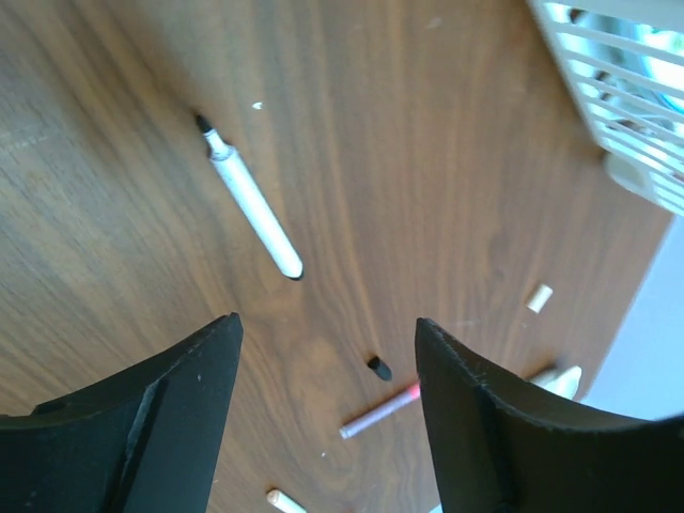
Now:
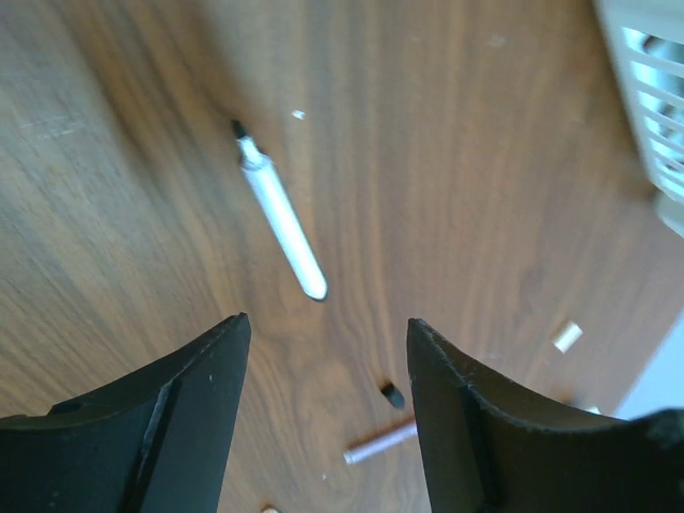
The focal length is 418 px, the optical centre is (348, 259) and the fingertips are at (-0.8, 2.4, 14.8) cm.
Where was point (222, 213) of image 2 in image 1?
[196, 204]
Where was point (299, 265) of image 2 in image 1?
[275, 248]
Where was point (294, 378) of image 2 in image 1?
[283, 359]
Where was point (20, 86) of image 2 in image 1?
out of view
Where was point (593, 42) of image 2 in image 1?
[524, 17]
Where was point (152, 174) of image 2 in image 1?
[127, 172]
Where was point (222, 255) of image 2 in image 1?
[201, 244]
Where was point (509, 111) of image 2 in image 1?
[454, 87]
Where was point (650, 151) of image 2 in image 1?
[590, 115]
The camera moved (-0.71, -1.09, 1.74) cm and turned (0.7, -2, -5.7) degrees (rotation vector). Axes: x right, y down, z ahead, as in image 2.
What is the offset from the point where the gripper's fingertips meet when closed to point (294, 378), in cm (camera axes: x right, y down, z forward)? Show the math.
In image 1: (283, 359)
Lens distortion: small, but the point shifts too little to triangulate reliably
Depth by eye ≈ 28.8 cm
Right of the camera = (x - centre x) × depth / focal length = (294 - 348) × 28.8 / 418 = -3.7 cm
Down from the camera = (y - centre y) × depth / focal length = (378 - 259) × 28.8 / 418 = 8.2 cm
Offset = (right, down, depth) - fingertips = (-3.7, 8.2, 28.8) - (-0.8, 2.4, 14.8) = (-2.9, 5.8, 14.0) cm
Between the fingers? no
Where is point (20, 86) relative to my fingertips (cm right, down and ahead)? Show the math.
In image 1: out of view, so can't triangulate
Depth by eye ≈ 13.5 cm
Right of the camera ≈ -10.7 cm
Down from the camera ≈ -5.7 cm
Offset = (right, down, depth) - fingertips = (-10.7, -5.7, 13.5) - (-0.8, 2.4, 14.8) = (-9.9, -8.1, -1.3) cm
Between the fingers? no
